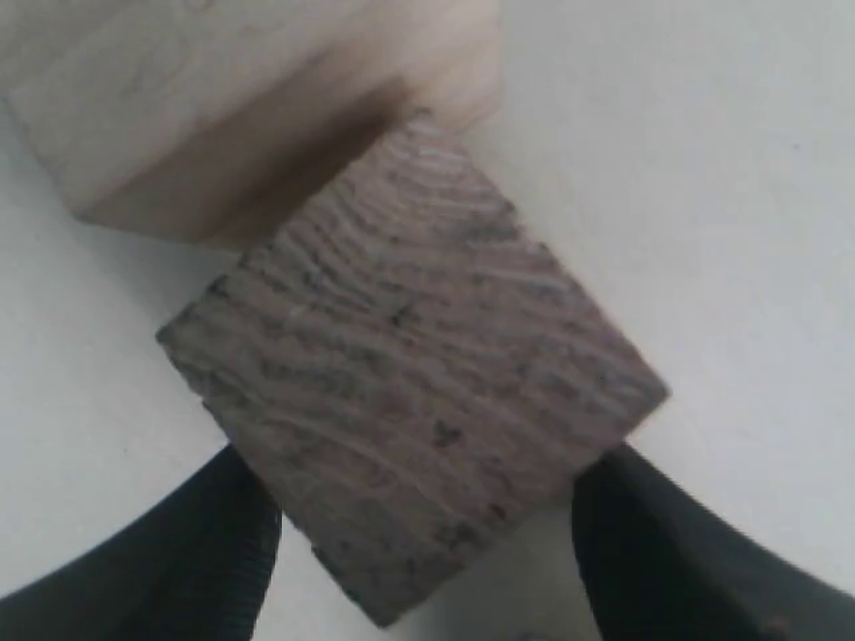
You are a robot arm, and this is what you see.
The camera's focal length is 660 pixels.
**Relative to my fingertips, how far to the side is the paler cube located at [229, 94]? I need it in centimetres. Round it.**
Left by 2cm

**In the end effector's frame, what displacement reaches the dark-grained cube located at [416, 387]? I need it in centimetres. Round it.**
Left by 0cm, then up by 3cm, then back by 3cm

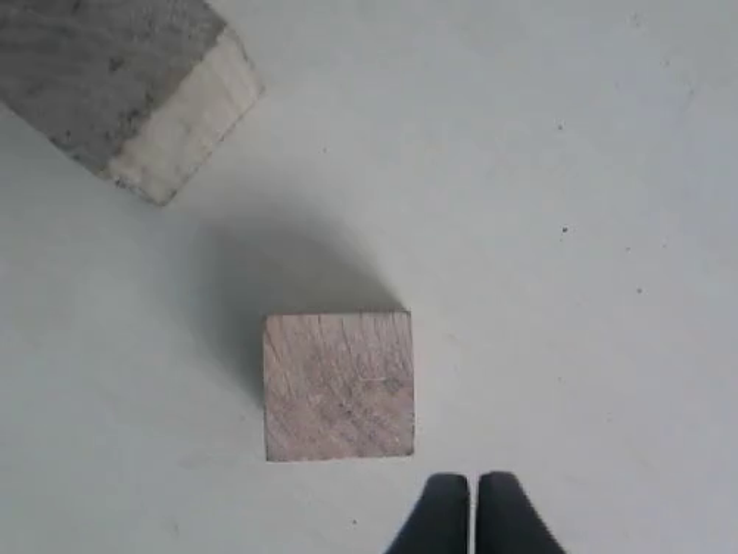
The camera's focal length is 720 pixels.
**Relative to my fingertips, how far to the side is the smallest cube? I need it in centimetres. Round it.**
Left by 3cm

